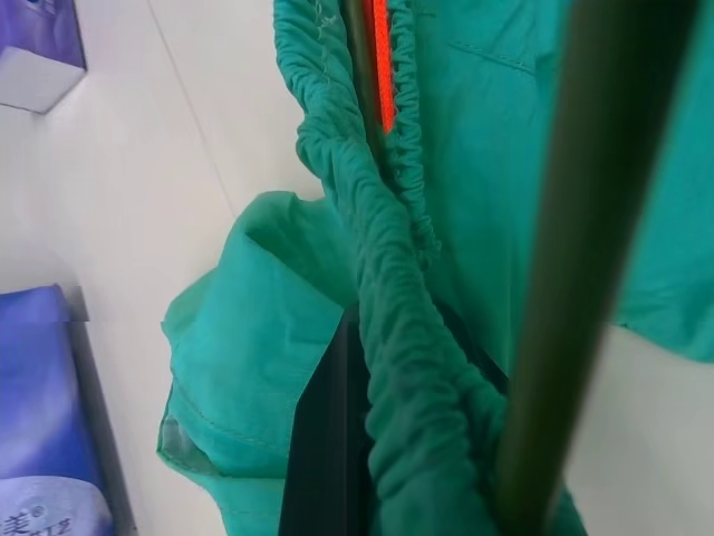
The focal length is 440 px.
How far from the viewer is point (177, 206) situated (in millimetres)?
304

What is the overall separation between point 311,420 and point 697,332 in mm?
131

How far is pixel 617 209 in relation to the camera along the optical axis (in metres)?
0.062

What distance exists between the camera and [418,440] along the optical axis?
0.059 metres

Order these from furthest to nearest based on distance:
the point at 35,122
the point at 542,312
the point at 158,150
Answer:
the point at 35,122 > the point at 158,150 > the point at 542,312

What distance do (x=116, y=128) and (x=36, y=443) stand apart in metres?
0.253

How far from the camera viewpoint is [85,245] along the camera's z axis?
384 mm

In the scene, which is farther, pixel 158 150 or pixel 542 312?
pixel 158 150

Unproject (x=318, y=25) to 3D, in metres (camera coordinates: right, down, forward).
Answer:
(-0.008, -0.051, 0.090)

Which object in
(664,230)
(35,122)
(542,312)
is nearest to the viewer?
(542,312)

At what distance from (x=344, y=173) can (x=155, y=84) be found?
304 mm

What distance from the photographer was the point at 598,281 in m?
0.065

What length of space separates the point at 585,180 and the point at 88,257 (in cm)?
41.4

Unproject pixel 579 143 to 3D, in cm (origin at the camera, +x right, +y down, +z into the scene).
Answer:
(3.4, -1.9, 6.6)

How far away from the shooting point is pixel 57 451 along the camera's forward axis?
13.22 inches

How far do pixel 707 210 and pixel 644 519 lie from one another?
0.368 ft

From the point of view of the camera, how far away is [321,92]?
8.5cm

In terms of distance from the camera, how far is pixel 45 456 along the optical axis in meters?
0.332

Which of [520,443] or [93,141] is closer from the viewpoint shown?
[520,443]

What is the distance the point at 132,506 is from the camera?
1.187 feet

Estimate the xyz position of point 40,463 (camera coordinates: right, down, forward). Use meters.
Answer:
(-0.239, 0.148, 0.329)

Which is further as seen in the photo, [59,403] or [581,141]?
[59,403]

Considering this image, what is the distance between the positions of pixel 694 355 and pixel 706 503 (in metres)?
0.056
